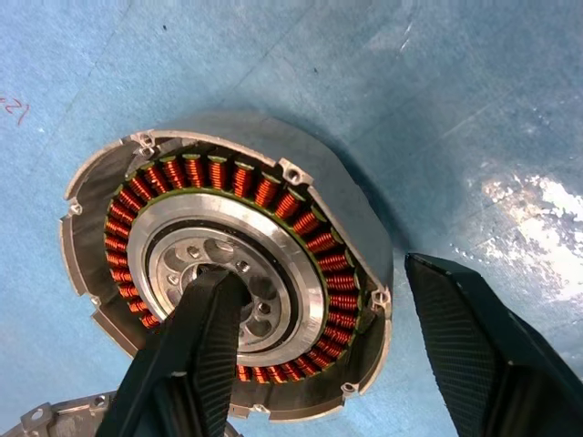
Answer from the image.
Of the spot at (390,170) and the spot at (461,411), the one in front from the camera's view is the spot at (461,411).
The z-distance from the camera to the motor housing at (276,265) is 10 cm.
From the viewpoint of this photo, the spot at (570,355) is 12 cm away.
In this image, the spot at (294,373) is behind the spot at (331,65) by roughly 2 cm.
